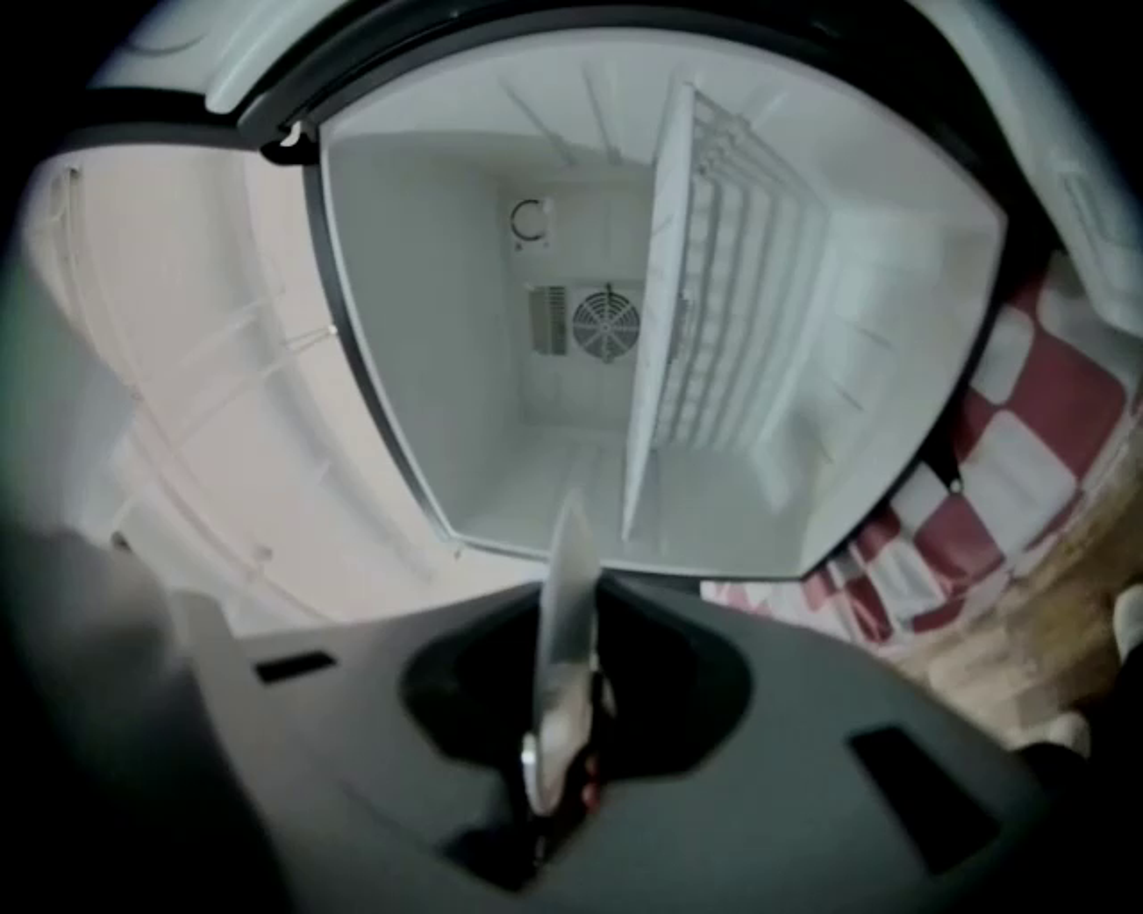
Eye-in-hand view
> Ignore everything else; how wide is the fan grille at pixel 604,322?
roughly 0.082 m
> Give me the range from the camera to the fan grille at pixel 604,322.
roughly 0.298 m
